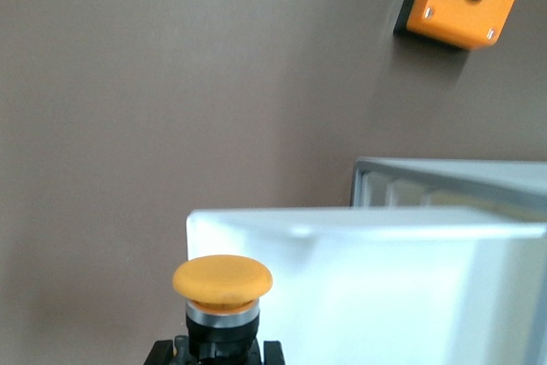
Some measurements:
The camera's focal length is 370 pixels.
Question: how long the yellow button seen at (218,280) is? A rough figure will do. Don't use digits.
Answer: four centimetres

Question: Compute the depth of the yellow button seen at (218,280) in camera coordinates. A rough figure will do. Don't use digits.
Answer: fourteen centimetres

